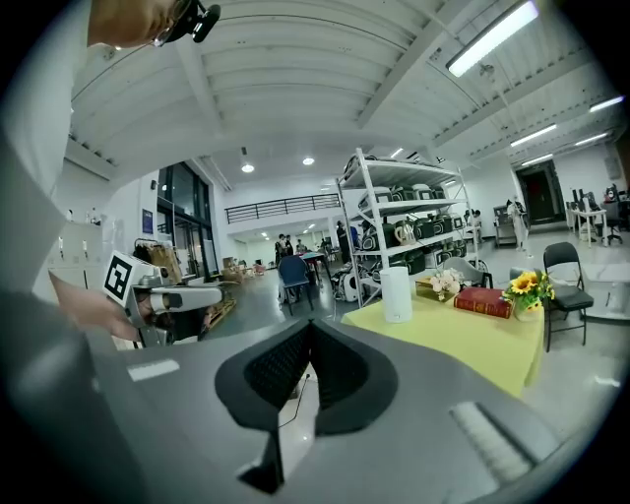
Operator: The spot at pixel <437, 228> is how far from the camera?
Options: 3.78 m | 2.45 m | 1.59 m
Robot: 1.59 m
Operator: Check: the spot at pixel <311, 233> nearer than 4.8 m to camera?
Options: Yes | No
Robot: No
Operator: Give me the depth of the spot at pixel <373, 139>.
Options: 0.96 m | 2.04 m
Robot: 2.04 m
